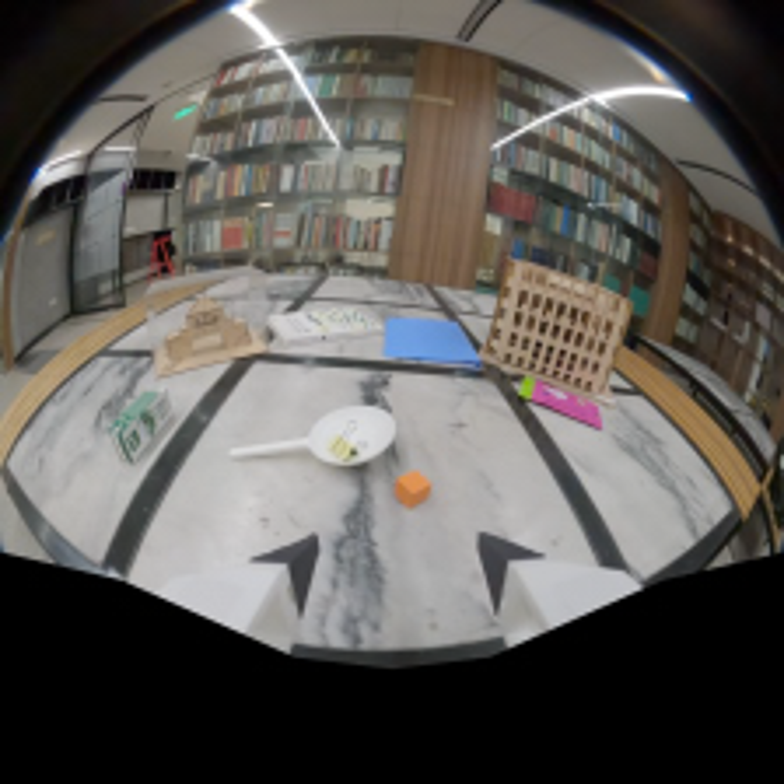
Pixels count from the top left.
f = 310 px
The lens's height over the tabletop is 27.6 cm.
